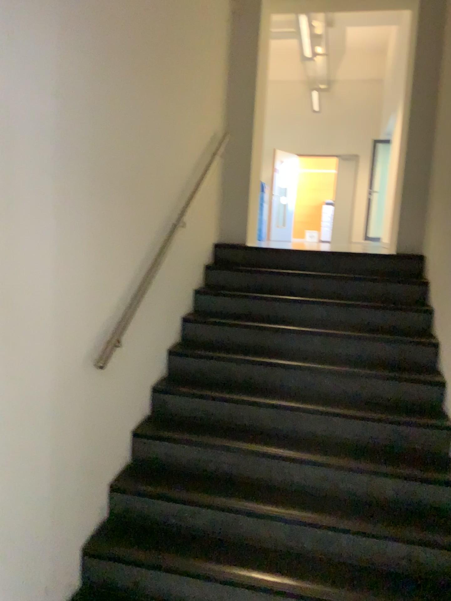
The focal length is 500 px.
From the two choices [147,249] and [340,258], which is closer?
[147,249]

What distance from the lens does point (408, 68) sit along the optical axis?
3.97m

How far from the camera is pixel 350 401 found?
2885 mm

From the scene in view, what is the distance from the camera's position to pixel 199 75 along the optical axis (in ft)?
10.9

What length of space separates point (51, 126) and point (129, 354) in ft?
3.99

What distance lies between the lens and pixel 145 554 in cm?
222

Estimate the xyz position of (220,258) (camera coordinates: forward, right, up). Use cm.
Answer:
(402, -3, 29)

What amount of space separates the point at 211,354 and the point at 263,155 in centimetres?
232

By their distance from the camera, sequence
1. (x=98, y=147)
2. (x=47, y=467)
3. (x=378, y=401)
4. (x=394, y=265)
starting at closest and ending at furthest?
1. (x=47, y=467)
2. (x=98, y=147)
3. (x=378, y=401)
4. (x=394, y=265)

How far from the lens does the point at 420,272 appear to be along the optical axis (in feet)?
12.5

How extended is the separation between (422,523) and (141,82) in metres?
2.42

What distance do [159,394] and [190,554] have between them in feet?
3.15

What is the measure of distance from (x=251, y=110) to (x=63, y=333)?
3.22 metres

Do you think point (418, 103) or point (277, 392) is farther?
point (418, 103)

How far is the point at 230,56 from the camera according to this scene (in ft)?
13.7

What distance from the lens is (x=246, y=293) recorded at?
3.73m

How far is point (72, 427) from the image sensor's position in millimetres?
2023

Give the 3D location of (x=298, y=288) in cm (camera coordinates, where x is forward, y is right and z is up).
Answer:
(375, 55, 4)

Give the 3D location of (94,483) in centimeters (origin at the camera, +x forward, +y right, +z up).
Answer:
(228, -59, -86)

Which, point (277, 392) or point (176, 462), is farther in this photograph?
point (277, 392)

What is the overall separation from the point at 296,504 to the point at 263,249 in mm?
2284

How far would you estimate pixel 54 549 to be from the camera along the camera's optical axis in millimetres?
1953

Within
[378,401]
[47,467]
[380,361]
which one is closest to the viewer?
[47,467]
